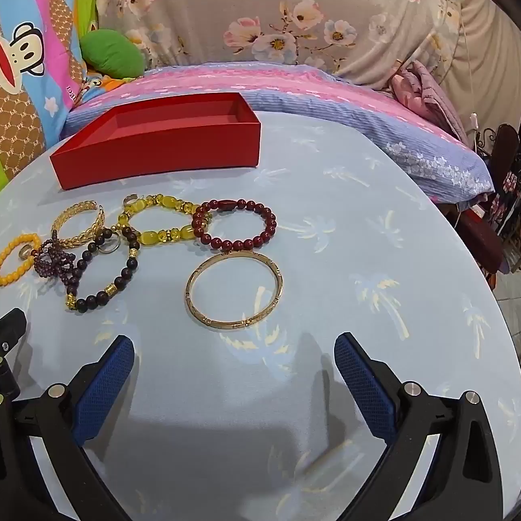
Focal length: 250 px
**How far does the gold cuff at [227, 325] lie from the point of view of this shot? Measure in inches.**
5.4in

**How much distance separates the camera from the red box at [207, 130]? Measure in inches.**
8.5in

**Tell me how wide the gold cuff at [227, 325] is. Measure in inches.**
2.5in

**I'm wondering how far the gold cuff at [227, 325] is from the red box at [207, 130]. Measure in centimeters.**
18.7cm

